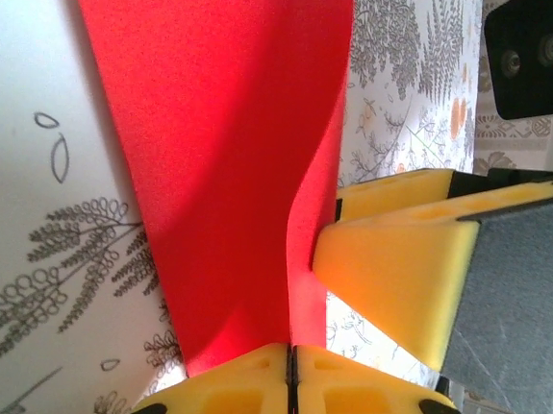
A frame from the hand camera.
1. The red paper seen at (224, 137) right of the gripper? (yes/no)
no
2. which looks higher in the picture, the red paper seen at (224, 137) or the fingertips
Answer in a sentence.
In the picture, the red paper seen at (224, 137) appears higher than the fingertips.
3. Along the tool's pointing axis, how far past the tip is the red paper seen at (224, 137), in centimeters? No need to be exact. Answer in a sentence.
Along where the gripper points, the separation between its tips and the red paper seen at (224, 137) is 2 cm.
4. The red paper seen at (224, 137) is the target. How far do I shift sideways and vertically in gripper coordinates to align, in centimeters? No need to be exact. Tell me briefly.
It's 2 cm to the left and 5 cm up.
